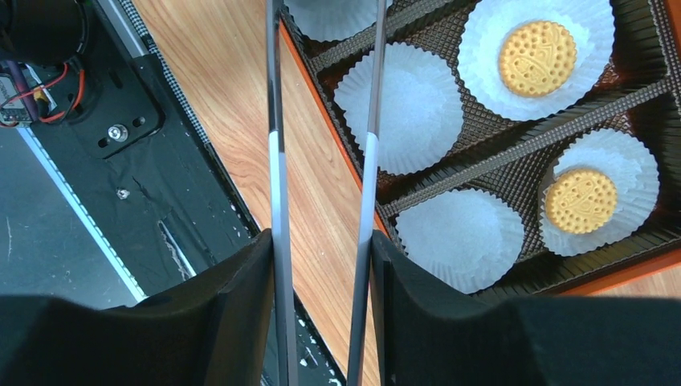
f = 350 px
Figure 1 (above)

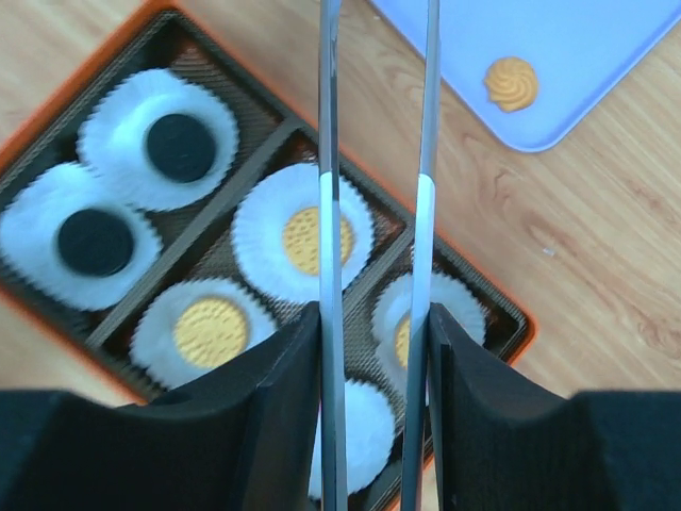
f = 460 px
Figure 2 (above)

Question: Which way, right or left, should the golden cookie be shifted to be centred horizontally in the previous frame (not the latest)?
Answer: left

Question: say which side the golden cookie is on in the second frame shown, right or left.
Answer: right

